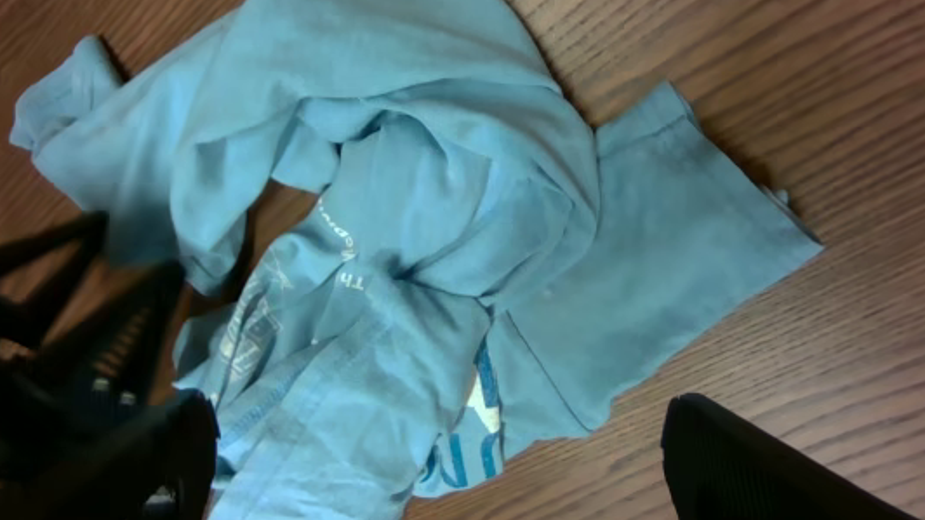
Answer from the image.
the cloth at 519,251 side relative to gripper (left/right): right
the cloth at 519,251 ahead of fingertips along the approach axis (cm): 14.0
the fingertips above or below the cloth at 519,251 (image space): below
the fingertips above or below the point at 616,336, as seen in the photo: below
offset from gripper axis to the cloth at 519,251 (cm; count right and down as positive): 3.3, 4.2
